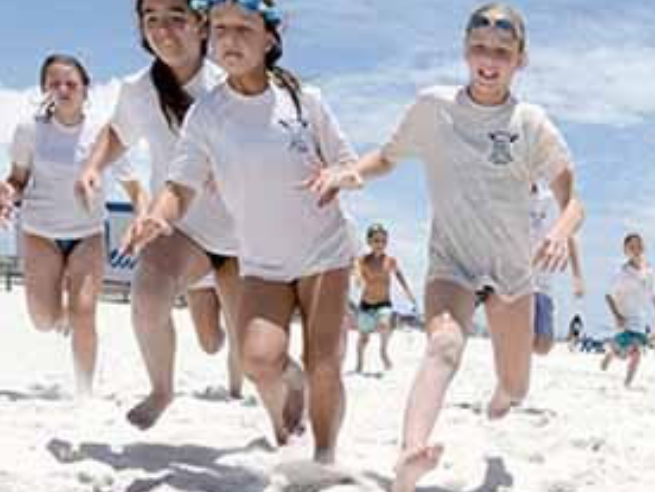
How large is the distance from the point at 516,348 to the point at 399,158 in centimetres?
84

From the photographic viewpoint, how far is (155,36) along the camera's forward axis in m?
4.80

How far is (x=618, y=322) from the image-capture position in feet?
38.3

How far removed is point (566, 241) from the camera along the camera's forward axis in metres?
4.25

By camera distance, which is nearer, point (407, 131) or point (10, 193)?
point (407, 131)

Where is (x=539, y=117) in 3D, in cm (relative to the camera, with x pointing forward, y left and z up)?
(453, -76, 46)

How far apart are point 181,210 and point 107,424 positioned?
1290 millimetres

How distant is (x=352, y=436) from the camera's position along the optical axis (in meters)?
5.62

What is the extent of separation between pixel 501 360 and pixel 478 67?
116cm

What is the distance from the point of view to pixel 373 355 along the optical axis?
592 inches

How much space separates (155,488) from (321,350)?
67 cm

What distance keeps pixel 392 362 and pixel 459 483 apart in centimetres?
948

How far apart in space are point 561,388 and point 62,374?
3.80 metres

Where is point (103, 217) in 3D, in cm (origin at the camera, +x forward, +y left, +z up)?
(635, 103, 13)

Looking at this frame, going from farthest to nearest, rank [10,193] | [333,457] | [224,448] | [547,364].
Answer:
[547,364], [10,193], [224,448], [333,457]

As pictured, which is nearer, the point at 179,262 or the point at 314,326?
the point at 314,326

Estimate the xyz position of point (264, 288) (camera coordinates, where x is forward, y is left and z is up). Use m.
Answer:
(4.39, 0.20, -0.14)

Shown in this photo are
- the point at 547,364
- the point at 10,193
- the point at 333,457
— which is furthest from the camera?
the point at 547,364

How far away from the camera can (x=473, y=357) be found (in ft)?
45.8

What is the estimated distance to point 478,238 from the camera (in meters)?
4.46

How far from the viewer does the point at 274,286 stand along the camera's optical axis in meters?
4.39

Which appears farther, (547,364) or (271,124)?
(547,364)

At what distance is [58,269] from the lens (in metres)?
6.43
